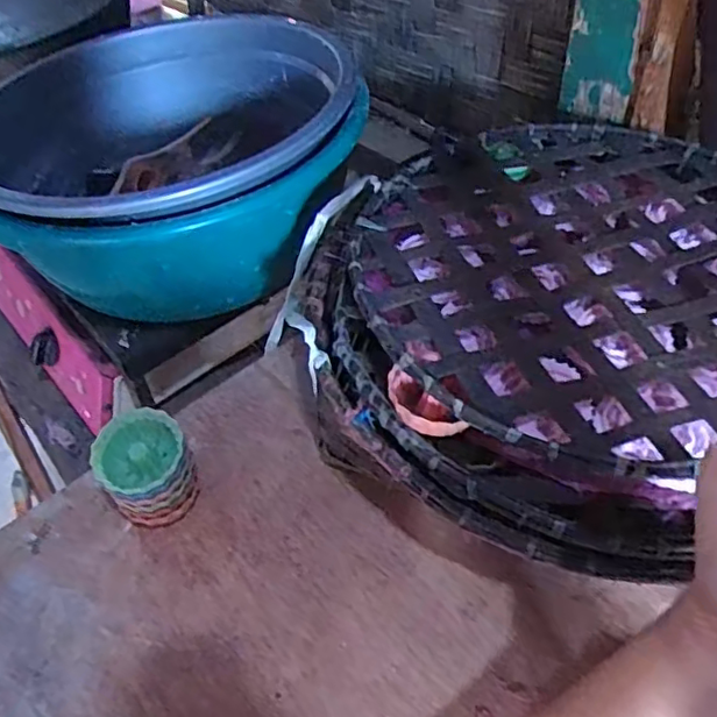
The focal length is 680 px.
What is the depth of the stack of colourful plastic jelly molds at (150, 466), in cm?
49.0
